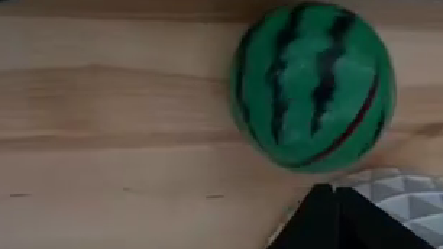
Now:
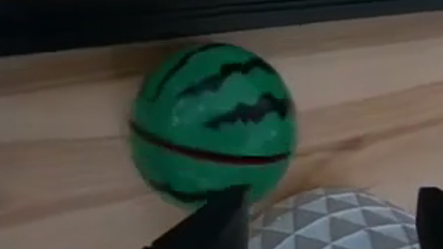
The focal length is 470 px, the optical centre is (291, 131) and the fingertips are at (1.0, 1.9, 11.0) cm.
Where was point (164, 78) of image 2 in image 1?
[271, 29]
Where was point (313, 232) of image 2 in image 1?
[391, 206]
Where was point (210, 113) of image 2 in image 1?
[311, 72]
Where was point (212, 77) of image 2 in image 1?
[318, 36]
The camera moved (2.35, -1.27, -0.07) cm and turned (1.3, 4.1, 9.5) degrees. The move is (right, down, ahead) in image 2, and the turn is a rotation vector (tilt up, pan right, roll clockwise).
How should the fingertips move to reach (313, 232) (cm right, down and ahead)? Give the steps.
Match in image 1: (391, 206)
Lens distortion: small
With the camera's turn undone = (391, 206) rotated by (-1.3, -4.1, -9.5) degrees = (368, 201)
Parallax in x = 368 - 313 = 55 px
Pixels from centre = 368 - 291 = 77 px
Depth = (focal length * move right - pixels from centre * move ahead) / parallax = (470 * 2.35 - 77 * (-0.07)) / 55 = (1104.5 - (-5.39)) / 55 = 1109.89 / 55 = 20.2 cm
Right of the camera = (x - centre x) * depth / focal length = (313 - 291) * 20.2 / 470 = 0.9 cm
Down from the camera = (y - centre y) * depth / focal length = (232 - 131) * 20.2 / 470 = 4.3 cm
Offset = (right, down, depth) - fingertips = (0.9, 4.3, 20.2) - (1.0, 1.9, 11.0) = (-0.1, 2.4, 9.2) cm
Between the fingers? no
